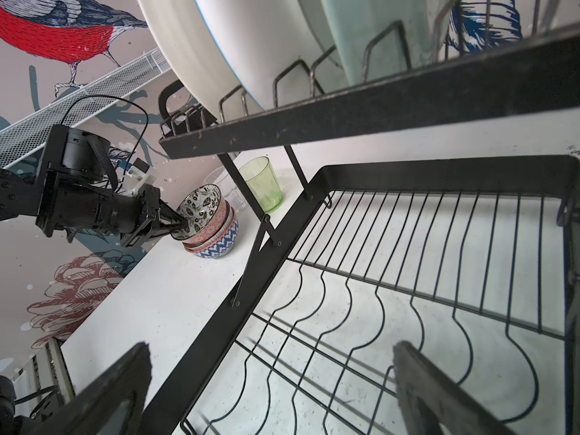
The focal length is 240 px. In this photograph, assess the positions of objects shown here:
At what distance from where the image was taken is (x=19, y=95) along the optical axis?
0.48 metres

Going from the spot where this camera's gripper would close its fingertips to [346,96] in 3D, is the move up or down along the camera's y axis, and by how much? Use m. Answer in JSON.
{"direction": "up", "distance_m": 0.092}

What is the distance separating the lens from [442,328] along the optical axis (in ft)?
0.80

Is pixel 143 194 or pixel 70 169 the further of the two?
pixel 143 194

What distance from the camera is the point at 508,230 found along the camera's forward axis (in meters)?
0.28

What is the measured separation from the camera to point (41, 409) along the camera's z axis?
15.49 inches

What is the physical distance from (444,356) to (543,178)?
18.8 cm

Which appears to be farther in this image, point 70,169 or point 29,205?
point 70,169

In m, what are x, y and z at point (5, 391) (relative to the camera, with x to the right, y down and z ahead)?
(-0.367, 0.210, 0.290)

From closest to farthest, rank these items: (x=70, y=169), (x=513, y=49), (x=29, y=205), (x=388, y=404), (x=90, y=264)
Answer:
(x=513, y=49)
(x=388, y=404)
(x=29, y=205)
(x=70, y=169)
(x=90, y=264)

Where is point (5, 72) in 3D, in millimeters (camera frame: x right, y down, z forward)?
(-605, -288, 468)

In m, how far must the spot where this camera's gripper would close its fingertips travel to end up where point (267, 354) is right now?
0.23

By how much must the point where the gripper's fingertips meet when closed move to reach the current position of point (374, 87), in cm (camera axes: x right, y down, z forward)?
(3.7, -9.1, -0.8)

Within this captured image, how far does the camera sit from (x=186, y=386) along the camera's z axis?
26.9 cm

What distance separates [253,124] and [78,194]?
12.82 inches

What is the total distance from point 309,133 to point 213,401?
1.039ft

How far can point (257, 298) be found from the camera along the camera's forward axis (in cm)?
32.7

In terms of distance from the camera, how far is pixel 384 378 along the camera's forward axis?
0.23 metres

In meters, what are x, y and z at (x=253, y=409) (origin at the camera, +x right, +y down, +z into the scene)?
(-0.041, 0.194, 0.264)

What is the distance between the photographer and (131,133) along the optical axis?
25.93 inches

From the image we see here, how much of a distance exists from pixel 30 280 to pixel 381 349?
2.411ft

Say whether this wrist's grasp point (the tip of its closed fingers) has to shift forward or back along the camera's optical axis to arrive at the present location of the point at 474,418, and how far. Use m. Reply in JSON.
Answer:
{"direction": "back", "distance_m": 0.032}

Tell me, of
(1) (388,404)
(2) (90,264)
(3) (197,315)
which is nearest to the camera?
(1) (388,404)

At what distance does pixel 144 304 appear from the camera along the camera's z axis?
488 millimetres

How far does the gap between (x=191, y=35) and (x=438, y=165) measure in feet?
0.94

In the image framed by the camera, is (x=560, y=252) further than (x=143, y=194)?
No

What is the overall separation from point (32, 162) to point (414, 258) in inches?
30.36
